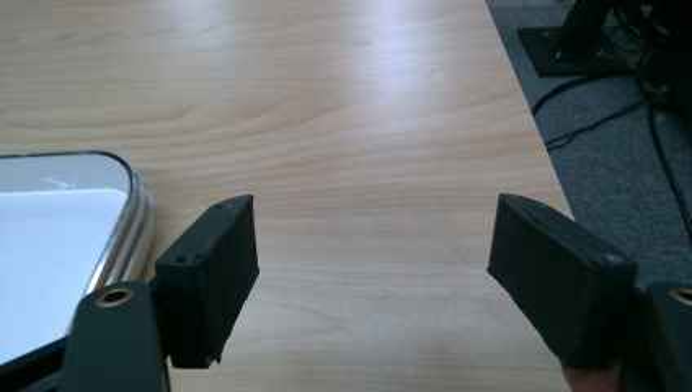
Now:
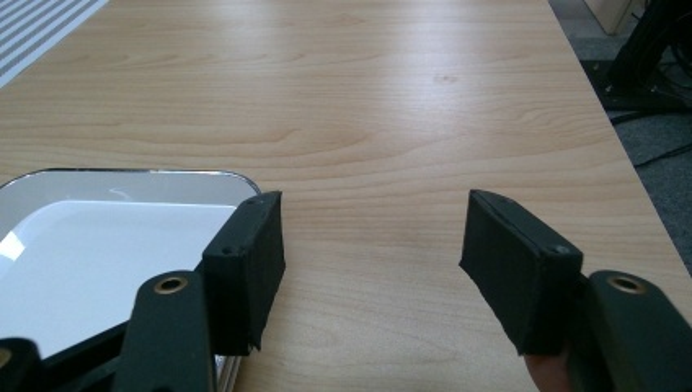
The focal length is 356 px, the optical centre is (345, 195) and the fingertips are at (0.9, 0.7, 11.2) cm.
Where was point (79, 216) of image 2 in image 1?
out of view
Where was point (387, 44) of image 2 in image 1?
[301, 11]
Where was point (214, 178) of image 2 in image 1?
[85, 161]
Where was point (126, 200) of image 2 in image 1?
out of view
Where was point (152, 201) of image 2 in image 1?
[28, 191]
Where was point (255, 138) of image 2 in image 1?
[153, 116]
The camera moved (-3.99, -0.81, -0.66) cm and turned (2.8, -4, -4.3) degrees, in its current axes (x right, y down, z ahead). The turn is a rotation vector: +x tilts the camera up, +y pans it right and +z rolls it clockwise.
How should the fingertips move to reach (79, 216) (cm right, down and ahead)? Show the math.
In image 1: out of view, so can't triangulate
Estimated depth: about 19.7 cm
Right of the camera: about -14.9 cm
Down from the camera: about 1.2 cm
Offset = (right, down, depth) - fingertips = (-14.9, 1.2, 19.7) - (0.9, 0.7, 11.2) = (-15.8, 0.5, 8.5) cm
Is that point where the fingertips would close? no
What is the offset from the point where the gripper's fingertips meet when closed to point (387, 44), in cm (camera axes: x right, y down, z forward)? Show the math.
In image 1: (301, 11)
Lens distortion: small
Without the rotation = (301, 11) rotated by (-2.8, 4, 4.3) degrees = (340, 32)
Shift in x = 340 - 387 = -47 px
Pixels from centre = 340 - 345 = -5 px
Depth = (focal length * move right - pixels from centre * move ahead) / shift = (356 * (-3.99) - (-5) * (-0.66)) / (-47) = (-1420.44 - 3.3) / (-47) = -1423.74 / (-47) = 30.3 cm
Right of the camera = (x - centre x) * depth / focal length = (387 - 345) * 30.3 / 356 = 3.6 cm
Down from the camera = (y - centre y) * depth / focal length = (44 - 195) * 30.3 / 356 = -12.9 cm
Offset = (right, down, depth) - fingertips = (3.6, -12.9, 30.3) - (0.9, 0.7, 11.2) = (2.7, -13.6, 19.1) cm
Is that point where the fingertips would close? no
